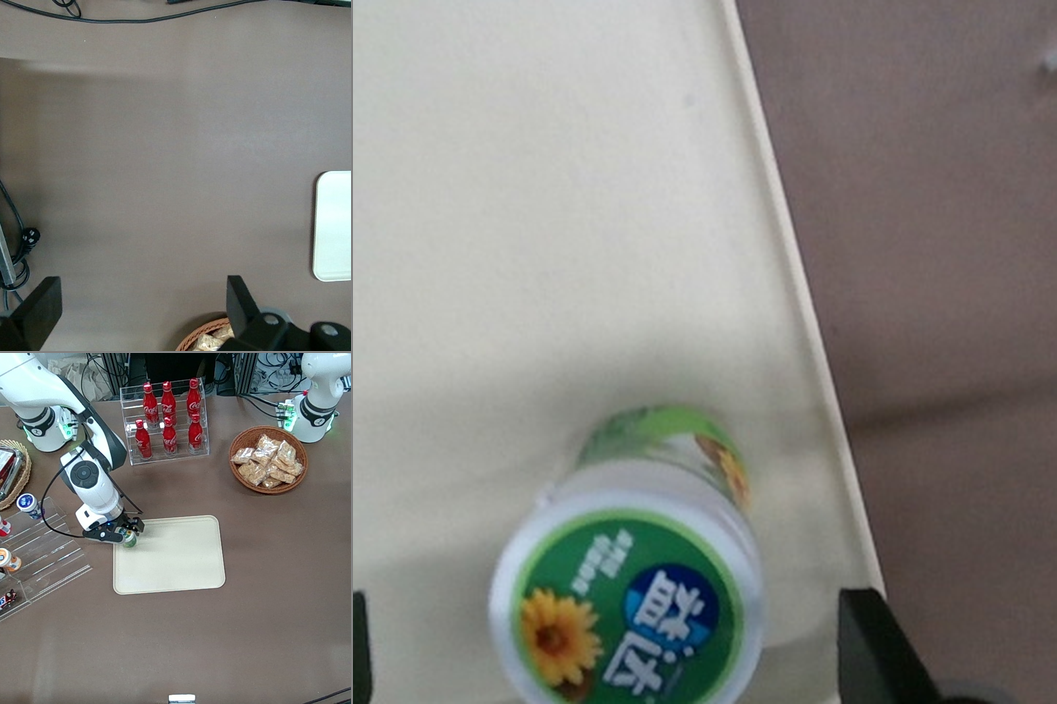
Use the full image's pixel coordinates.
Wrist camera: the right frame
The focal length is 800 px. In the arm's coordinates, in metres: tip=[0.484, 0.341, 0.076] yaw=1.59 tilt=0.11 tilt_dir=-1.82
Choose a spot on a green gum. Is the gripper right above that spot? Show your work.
Green gum: at (627, 619)
Going straight down, the gripper lands at: (616, 586)
Offset right in the picture ≈ 0.003 m
Offset up in the picture ≈ -0.008 m
Picture right, in the arm's axes = (cos(yaw), sin(yaw)) = (cos(1.59), sin(1.59)) = (-0.019, 1.000)
Picture up, in the arm's axes = (-sin(yaw), cos(yaw)) = (-1.000, -0.019)
Move = offset right · picture right + offset up · picture up = 0.003 · (-0.019, 1.000) + (-0.008) · (-1.000, -0.019) = (0.008, 0.003) m
Target = tip + move = (0.484, 0.341) + (0.008, 0.003) = (0.492, 0.344) m
Length of the move = √(0.008² + 0.003²) = 0.009 m
Lined up (within 0.02 m)? 0.009 < 0.02, so yes
